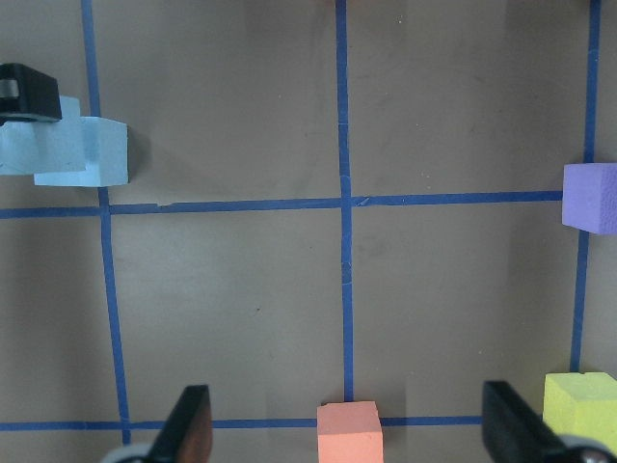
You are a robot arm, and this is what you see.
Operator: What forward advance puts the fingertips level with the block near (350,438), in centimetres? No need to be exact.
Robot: 24
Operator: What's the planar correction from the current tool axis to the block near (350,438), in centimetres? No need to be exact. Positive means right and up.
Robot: (+2, -16)
